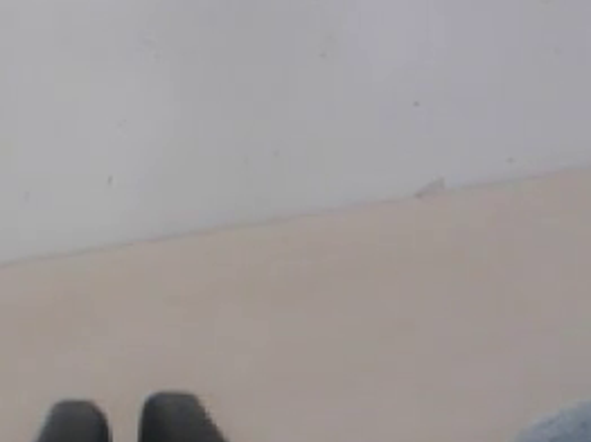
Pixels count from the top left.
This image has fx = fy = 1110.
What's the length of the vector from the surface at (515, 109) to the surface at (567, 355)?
25 cm

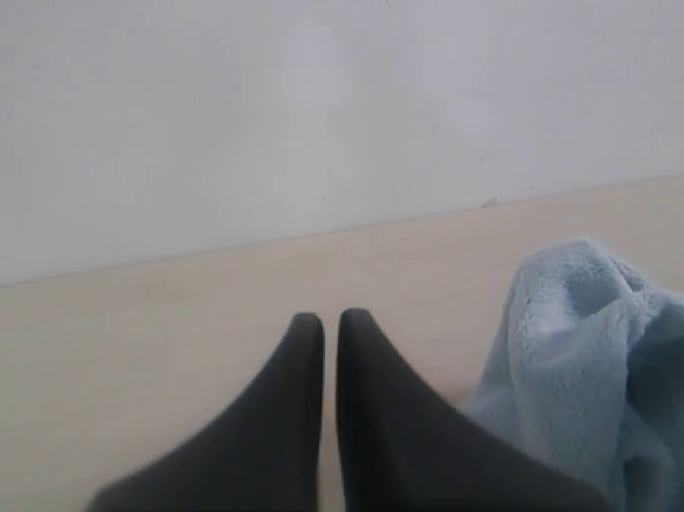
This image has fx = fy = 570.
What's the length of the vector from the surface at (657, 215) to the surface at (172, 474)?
75 cm

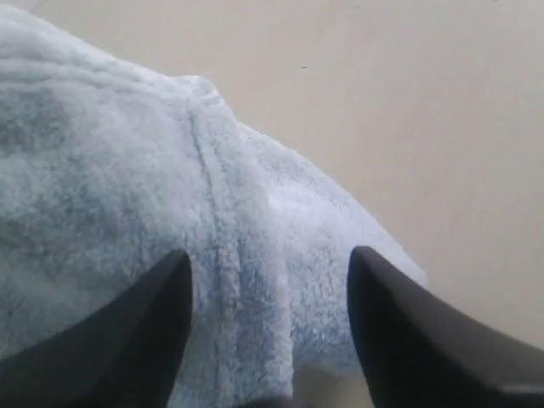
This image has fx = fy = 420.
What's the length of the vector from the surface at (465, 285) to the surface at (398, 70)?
17 cm

